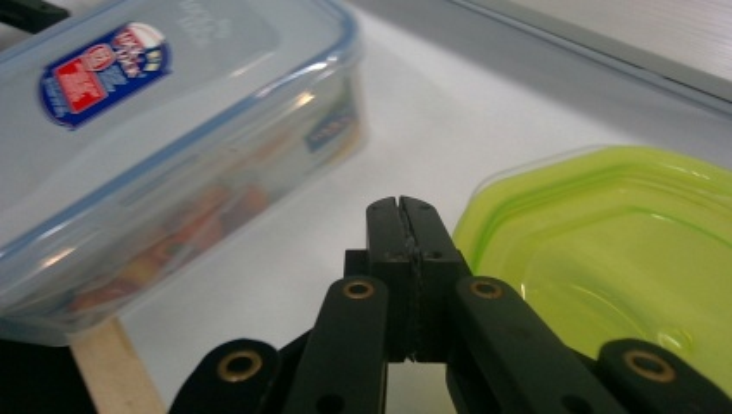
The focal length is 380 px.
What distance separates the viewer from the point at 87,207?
0.408 feet

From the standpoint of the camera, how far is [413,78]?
0.226 m

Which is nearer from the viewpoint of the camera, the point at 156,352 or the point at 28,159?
the point at 28,159

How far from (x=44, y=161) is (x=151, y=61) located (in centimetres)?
5.5

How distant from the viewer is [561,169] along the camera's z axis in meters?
0.177

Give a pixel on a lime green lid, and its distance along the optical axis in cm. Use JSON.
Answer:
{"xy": [622, 240], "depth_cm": 15.4}

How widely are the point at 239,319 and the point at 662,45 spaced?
25.1 centimetres

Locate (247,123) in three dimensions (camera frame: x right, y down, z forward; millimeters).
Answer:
(-43, -31, 136)

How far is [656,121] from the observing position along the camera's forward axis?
18.5cm

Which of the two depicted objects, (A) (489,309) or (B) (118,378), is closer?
(A) (489,309)

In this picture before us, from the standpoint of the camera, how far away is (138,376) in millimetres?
165

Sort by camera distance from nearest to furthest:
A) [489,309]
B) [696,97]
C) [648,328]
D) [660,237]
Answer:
[489,309] < [648,328] < [660,237] < [696,97]

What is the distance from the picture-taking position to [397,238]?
90 millimetres

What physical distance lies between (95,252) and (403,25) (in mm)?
220

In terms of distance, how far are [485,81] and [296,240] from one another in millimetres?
140

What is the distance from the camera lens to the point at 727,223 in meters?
0.150

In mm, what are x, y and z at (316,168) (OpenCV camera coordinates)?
(-24, -20, 190)

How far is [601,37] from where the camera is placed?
0.655 ft
